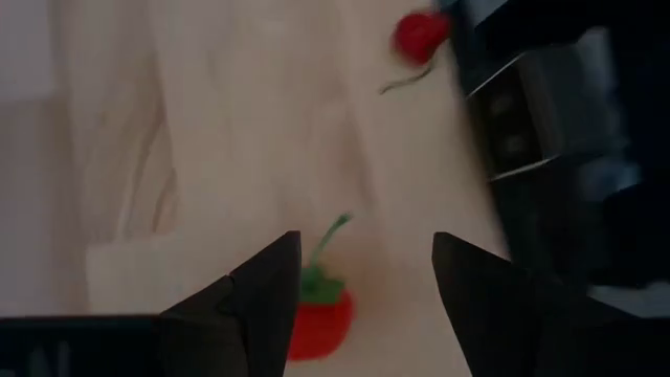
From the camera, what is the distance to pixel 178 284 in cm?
15.6

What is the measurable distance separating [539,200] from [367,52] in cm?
11.2

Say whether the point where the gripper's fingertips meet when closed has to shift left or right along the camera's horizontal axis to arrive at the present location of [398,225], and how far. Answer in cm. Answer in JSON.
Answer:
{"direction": "right", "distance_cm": 2.0}

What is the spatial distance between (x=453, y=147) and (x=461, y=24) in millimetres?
71

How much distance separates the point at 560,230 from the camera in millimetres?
145

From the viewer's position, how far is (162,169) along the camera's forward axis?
0.165m

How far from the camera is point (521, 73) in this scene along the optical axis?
0.130m

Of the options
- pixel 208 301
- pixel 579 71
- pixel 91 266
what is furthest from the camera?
pixel 91 266

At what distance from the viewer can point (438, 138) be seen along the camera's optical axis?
6.92 inches

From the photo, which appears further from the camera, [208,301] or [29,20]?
[29,20]

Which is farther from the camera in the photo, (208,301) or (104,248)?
(104,248)

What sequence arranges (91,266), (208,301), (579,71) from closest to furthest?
1. (208,301)
2. (579,71)
3. (91,266)

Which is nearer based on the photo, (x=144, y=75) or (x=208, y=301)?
(x=208, y=301)

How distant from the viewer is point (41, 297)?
152 millimetres

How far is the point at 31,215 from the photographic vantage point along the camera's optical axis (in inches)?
6.20

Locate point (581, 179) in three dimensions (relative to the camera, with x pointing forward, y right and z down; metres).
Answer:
(0.130, 0.095, -0.005)

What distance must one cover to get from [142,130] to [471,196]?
0.168 meters

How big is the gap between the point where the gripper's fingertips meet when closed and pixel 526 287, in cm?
5.0

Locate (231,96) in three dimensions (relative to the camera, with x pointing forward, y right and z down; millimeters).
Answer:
(173, -54, -49)

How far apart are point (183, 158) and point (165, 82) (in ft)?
0.138

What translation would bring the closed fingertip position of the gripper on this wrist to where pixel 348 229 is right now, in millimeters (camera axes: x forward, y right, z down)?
(56, -5, -1)

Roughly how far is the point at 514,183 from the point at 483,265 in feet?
0.306

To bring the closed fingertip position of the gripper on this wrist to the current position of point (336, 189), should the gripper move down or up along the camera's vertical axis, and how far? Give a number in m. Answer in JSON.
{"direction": "up", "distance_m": 0.020}

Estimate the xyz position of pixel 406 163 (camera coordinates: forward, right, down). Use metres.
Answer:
(0.172, 0.035, -0.014)

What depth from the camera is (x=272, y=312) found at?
0.243 ft

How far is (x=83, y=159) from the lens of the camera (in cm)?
16.3

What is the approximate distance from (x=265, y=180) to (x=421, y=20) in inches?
4.36
